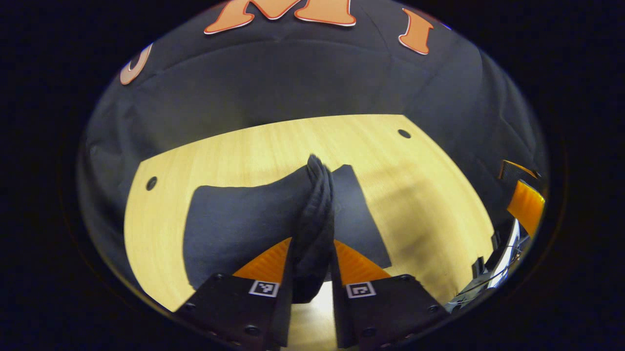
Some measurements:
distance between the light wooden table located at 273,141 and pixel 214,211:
21.8 cm
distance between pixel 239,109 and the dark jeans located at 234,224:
30.5 cm
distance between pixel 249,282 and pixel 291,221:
15.0 cm
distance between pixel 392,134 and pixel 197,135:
55.9 cm
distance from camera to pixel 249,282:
6.5 cm
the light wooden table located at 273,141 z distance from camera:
34.8 cm
